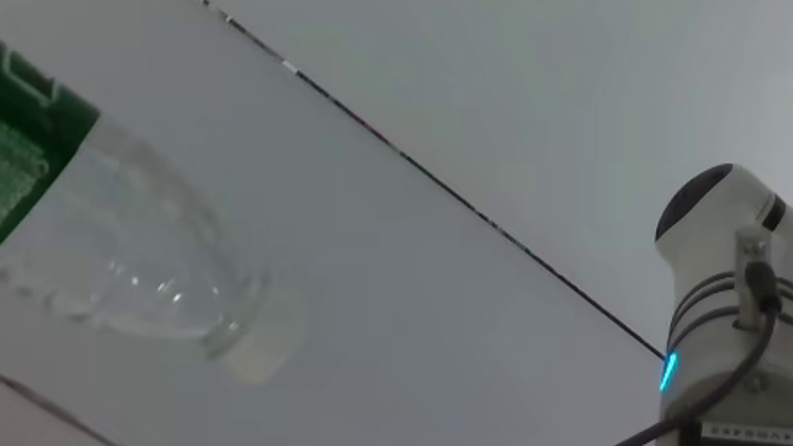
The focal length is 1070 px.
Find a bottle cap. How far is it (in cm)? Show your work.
Pixel: (280, 326)
Endpoints: (251, 325), (291, 354)
Size in the image = sqrt((291 - 251)^2 + (354 - 325)^2) = 49 px
Physical size ≈ 1.7 cm
Distance = focal length * physical size / size in the image = 1070 * 1.7 / 49 = 37.1 cm
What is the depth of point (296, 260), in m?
0.838
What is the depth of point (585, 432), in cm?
96.3
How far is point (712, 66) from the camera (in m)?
0.929
